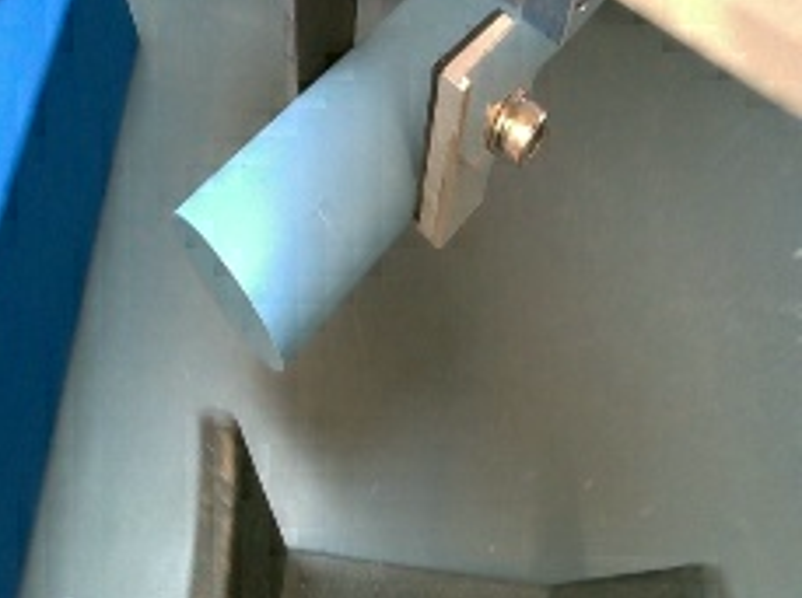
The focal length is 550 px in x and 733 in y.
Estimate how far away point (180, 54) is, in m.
0.256
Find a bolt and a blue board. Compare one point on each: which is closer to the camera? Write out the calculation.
Bolt: pixel (516, 124), depth ≈ 12.1 cm
Blue board: pixel (22, 33), depth ≈ 18.8 cm
Comparison: 12.1 < 18.8
Closer: bolt
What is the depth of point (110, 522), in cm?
16.2
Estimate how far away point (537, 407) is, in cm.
17.2
